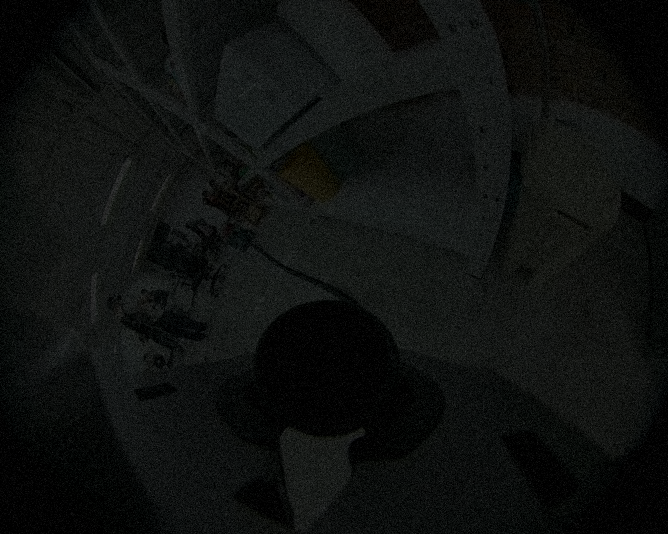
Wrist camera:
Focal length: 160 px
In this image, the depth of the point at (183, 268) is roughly 231 cm.
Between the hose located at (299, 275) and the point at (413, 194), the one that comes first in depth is the point at (413, 194).
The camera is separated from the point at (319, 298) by 88 cm.
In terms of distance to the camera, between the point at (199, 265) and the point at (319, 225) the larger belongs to the point at (199, 265).
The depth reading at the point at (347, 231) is 96 cm.
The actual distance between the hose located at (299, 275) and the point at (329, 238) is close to 33 cm.
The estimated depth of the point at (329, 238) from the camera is 105 cm.
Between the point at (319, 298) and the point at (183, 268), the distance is 304 cm.
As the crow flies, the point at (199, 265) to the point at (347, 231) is 291 cm.
